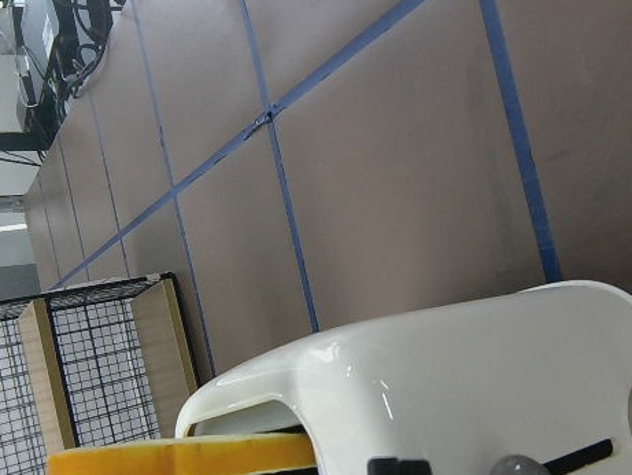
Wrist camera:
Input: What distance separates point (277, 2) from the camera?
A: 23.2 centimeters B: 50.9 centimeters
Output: B
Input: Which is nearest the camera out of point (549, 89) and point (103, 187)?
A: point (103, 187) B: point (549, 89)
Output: B
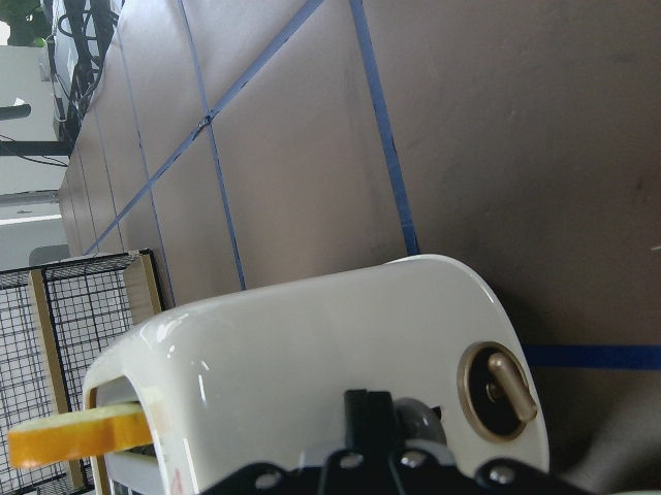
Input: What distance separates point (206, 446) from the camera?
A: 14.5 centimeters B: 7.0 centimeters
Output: A
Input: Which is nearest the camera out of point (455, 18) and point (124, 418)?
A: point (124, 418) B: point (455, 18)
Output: A
